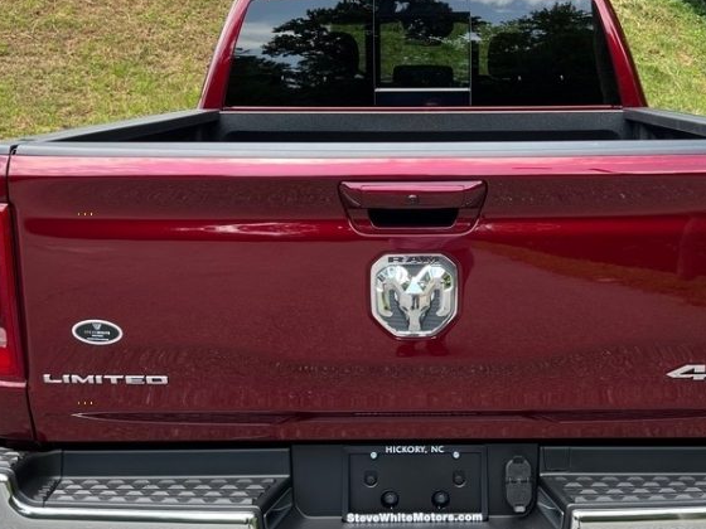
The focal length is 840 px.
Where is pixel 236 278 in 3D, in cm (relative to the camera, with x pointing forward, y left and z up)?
(199, 27, -3)

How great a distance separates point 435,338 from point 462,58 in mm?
2097

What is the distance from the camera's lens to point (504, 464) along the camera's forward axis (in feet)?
7.01

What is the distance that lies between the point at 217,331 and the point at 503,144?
81 cm

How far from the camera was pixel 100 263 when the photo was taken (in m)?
2.00

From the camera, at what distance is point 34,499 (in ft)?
6.99

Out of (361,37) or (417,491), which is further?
(361,37)

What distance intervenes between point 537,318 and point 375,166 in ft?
1.72

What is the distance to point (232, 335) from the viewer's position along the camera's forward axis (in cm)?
204

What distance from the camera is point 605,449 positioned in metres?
2.10

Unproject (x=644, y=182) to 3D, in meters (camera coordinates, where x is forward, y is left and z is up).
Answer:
(1.87, -0.67, 0.19)

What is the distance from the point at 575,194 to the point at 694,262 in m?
0.32

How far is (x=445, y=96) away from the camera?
3752mm

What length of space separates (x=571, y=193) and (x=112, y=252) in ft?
3.49

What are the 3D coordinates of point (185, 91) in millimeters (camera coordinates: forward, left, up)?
(14027, 2726, 2859)

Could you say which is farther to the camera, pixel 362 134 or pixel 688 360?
pixel 362 134

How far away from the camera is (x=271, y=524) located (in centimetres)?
213

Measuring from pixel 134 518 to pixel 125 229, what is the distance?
67 centimetres

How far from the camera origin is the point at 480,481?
2146 mm

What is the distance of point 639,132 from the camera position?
3518mm

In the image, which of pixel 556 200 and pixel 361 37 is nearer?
pixel 556 200
